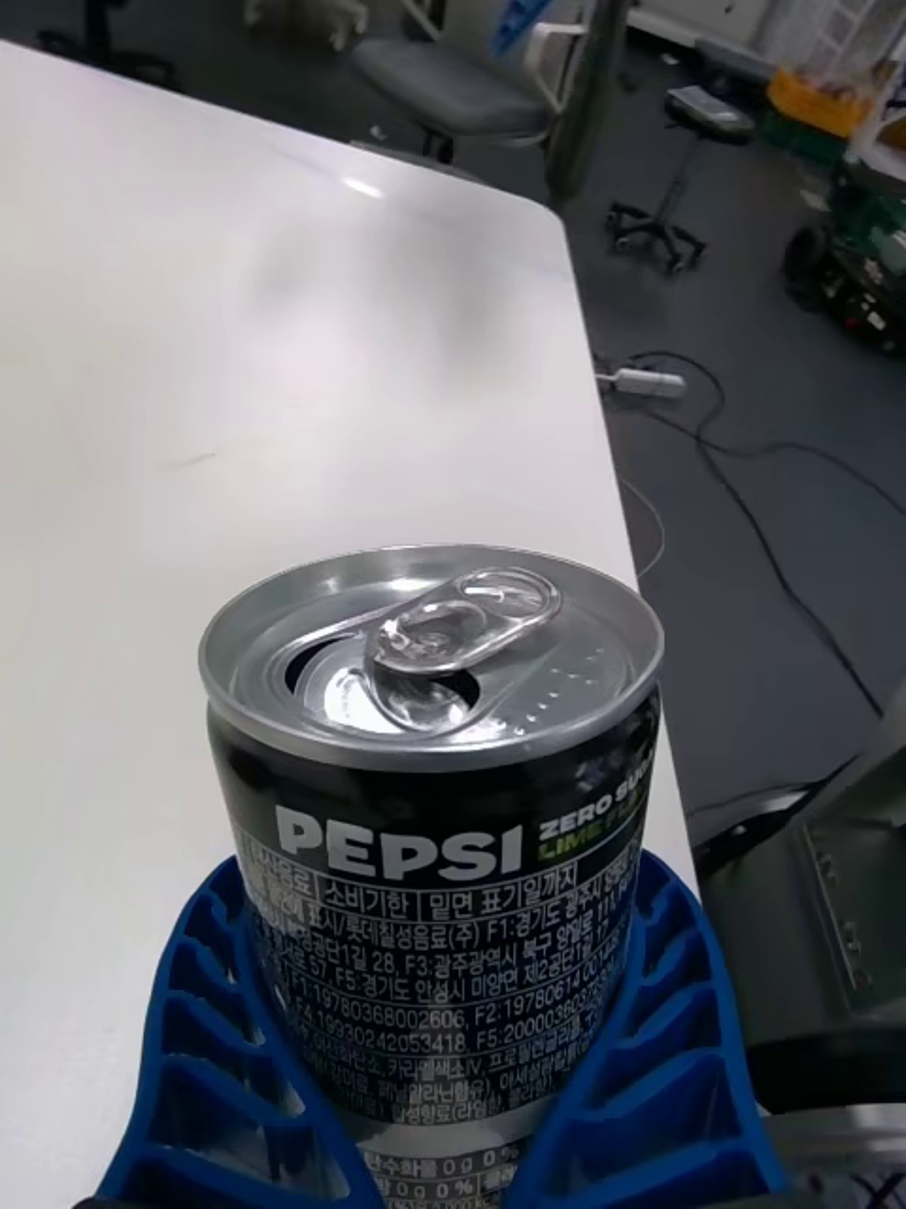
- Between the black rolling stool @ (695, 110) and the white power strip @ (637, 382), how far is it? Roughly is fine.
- ~46 inches.
